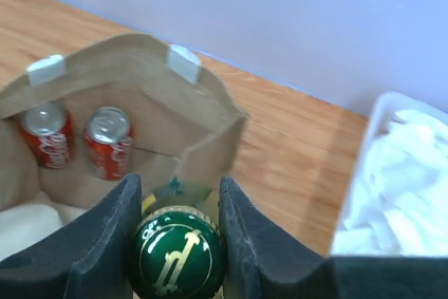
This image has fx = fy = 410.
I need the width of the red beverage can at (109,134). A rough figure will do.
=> 6 centimetres
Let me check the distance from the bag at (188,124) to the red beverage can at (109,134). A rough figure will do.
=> 10 centimetres
